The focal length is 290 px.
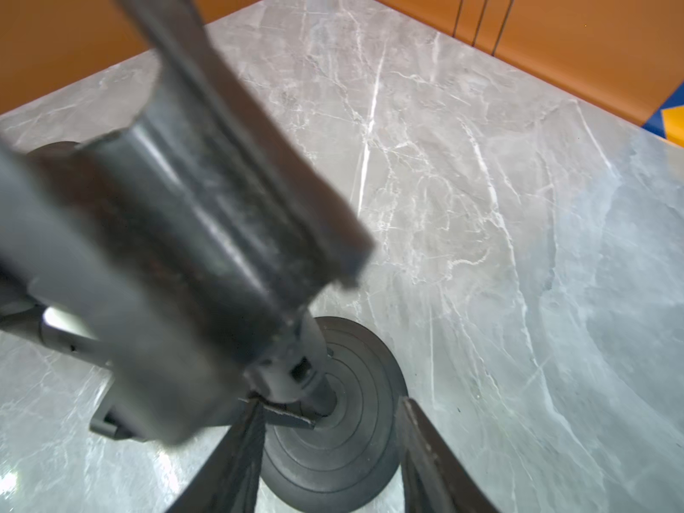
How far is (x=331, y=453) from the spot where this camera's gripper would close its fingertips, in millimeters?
104

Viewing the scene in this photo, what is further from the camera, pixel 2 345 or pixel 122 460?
pixel 2 345

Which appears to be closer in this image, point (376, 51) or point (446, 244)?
point (446, 244)

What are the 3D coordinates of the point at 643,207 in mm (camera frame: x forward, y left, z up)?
(272, -274, 42)

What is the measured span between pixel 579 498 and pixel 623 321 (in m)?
0.122

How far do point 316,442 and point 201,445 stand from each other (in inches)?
3.30

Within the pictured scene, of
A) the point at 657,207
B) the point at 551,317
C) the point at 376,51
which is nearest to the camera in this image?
the point at 551,317

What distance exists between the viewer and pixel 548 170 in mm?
296

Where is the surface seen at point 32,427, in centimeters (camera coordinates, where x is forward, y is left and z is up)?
(20.7, 23.0, -11.9)

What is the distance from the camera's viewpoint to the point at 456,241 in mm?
263

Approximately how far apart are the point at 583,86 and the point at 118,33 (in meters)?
0.694

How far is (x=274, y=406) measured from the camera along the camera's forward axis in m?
0.157

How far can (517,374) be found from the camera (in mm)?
211

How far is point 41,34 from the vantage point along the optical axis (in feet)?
1.316

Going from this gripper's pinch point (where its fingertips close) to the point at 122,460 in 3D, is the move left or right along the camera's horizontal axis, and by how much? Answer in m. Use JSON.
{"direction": "left", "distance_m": 0.149}

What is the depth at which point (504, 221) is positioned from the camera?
27.1 cm

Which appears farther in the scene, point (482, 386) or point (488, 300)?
point (488, 300)

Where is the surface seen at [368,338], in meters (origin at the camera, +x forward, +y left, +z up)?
(0.220, -0.020, -0.058)

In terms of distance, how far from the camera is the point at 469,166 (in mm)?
303

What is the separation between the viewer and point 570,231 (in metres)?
0.263

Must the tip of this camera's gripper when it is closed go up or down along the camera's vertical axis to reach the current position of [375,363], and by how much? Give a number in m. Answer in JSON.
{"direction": "down", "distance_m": 0.022}

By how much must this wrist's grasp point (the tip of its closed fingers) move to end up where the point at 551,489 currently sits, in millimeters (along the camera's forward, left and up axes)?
(85, -129, -82)

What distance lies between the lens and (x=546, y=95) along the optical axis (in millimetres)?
350

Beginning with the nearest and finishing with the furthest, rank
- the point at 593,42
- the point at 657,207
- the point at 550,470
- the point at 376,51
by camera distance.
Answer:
the point at 550,470
the point at 657,207
the point at 593,42
the point at 376,51

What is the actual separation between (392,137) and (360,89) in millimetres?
94

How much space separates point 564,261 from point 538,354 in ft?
0.272

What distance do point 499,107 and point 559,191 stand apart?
126 millimetres
